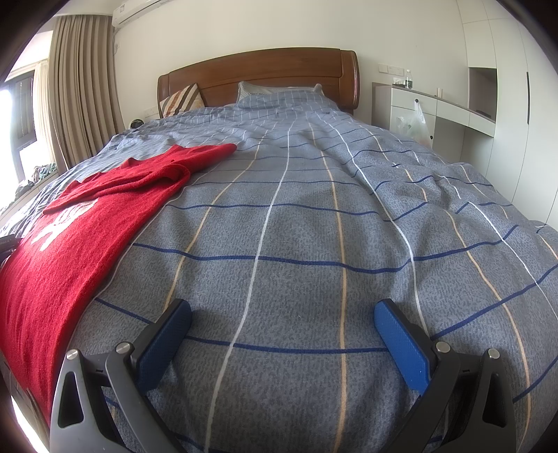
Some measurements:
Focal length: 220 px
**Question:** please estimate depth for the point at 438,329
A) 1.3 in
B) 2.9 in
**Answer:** B)

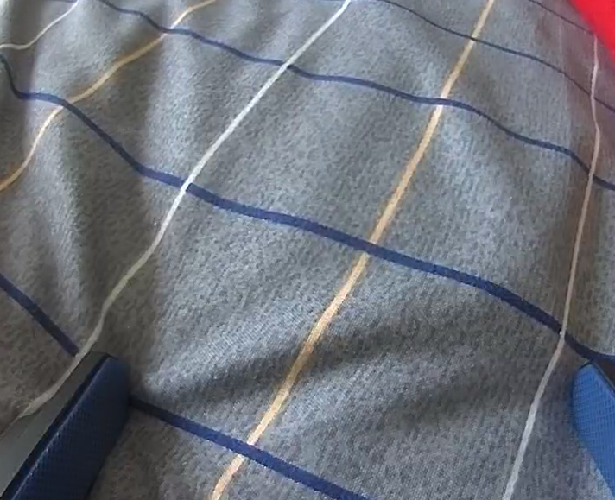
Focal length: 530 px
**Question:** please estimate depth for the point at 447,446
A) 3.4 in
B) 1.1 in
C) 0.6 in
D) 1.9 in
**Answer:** A)

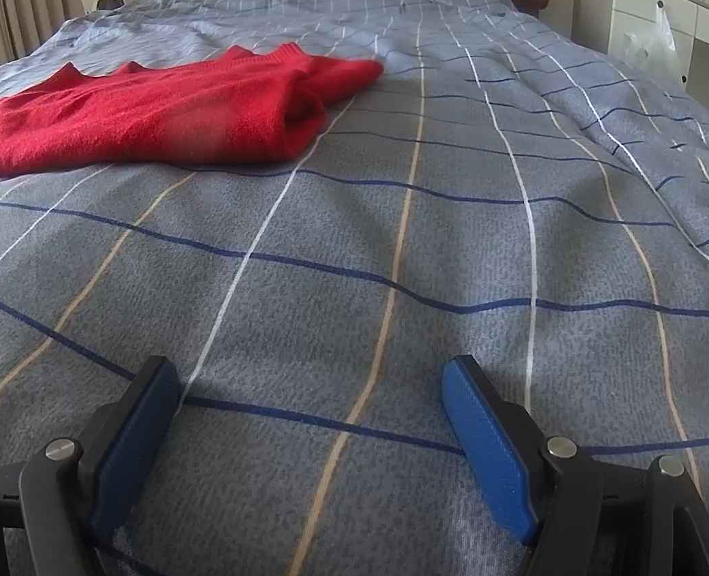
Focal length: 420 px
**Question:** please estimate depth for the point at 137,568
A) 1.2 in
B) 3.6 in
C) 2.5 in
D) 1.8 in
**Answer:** C)

